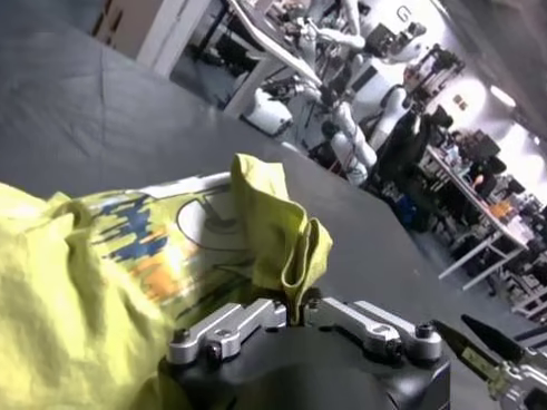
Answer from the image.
need distance point column 527, row 115 to point column 181, row 45
Report lengths in m. Use a full sentence.
A straight line from point column 527, row 115 to point column 181, row 45 would be 6.59 m long.

How much distance lies between point column 206, row 77 and point column 58, row 27, point to point (m)? Use a full sentence.
Measured point to point, point column 206, row 77 and point column 58, row 27 are 2.87 m apart.

Work out how far point column 113, row 115 is from the camera's viewpoint. Report lengths in m. Use a full sentence.
The range from the camera to point column 113, row 115 is 0.39 m.

